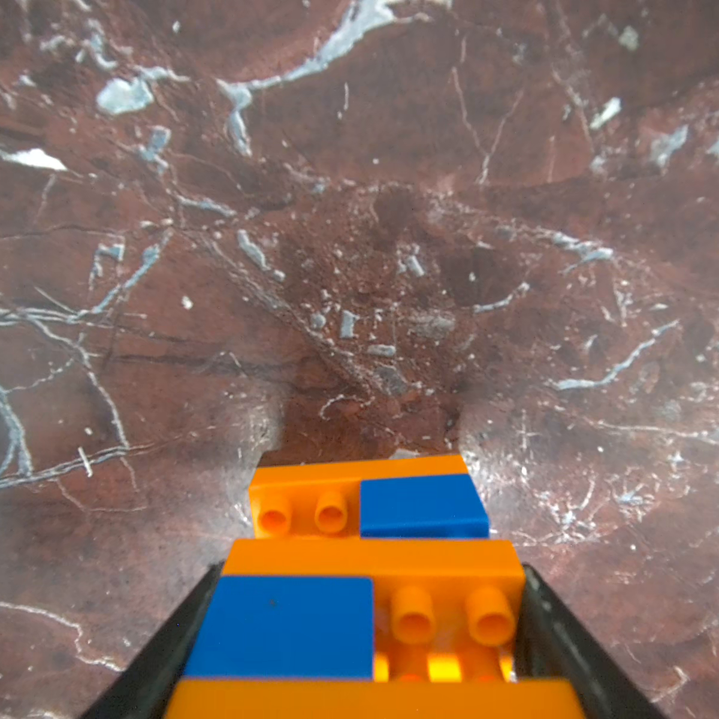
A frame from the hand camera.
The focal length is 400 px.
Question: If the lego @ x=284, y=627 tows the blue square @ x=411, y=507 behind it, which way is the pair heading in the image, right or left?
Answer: left

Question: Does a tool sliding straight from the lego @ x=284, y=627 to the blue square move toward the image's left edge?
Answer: no

